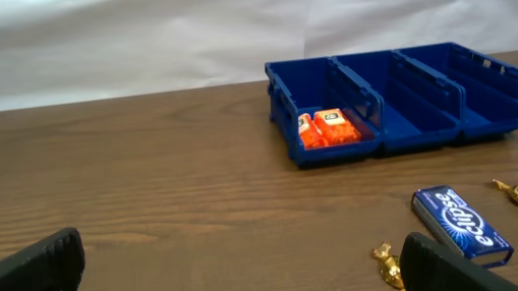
**Question:** Test item: indicate whether the orange box near column 340, row 133 is located left or right of the gripper.
**Answer:** right

**Question:** Test item: indicate whether the blue tray near column 426, row 97 is located left or right of the gripper.
**Answer:** right

**Question:** How far should the end effector advance along its axis to be level with the orange box near column 340, row 133?
**Answer:** about 291 mm

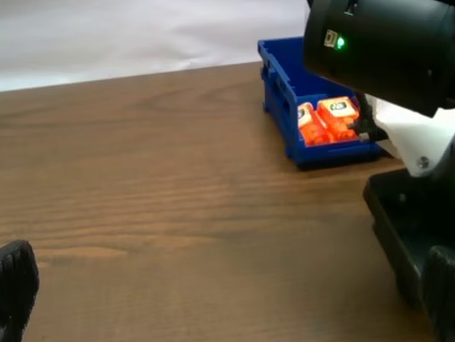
**Question:** Test item: indicate whether the blue tray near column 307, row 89 is located left or right of the gripper.
**Answer:** right

**Question:** Test item: indicate whether the orange box near column 337, row 112 is located left or right of the gripper.
**Answer:** right

**Question:** How far should the end effector advance along its axis to be level with the blue tray?
**Answer:** about 420 mm

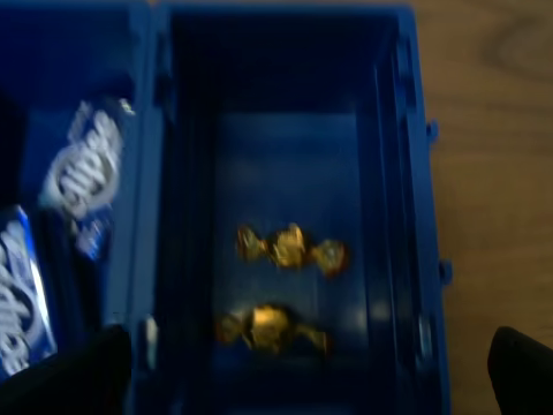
**Question:** Test item: indicate whether the blue tray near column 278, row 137 is located left or right of the gripper.
**Answer:** left

**Question:** Test item: indicate whether the gold-wrapped candy near column 288, row 247 is located left or right of the gripper.
**Answer:** left

**Question:** How far should the end effector advance along its axis to be level with the gold-wrapped candy near column 288, row 247?
**Answer:** about 87 mm

